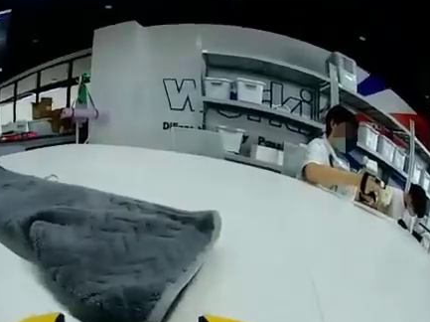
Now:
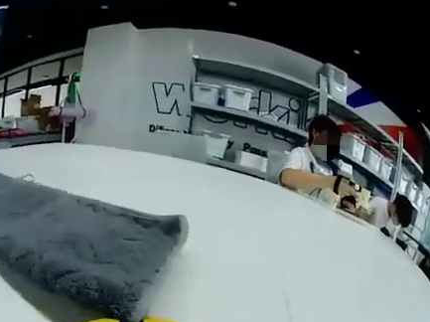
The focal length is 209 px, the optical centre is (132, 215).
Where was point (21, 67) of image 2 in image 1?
[29, 70]
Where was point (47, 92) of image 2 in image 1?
[57, 95]
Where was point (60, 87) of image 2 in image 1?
[70, 89]
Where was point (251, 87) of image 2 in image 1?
[262, 80]
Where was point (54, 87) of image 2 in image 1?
[64, 89]
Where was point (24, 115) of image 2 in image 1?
[36, 118]
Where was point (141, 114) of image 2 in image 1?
[154, 112]
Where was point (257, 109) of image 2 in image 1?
[270, 102]
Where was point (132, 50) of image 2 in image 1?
[140, 48]
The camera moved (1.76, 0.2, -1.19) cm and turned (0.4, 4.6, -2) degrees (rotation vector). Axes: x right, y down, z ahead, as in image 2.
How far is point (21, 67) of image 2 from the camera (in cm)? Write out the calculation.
Match in image 1: (29, 70)
Lens distortion: too large to triangulate
Estimated depth ≈ 343.9 cm
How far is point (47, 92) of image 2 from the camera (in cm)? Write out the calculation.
Match in image 1: (57, 95)
Lens distortion: too large to triangulate
Estimated depth ≈ 351.1 cm
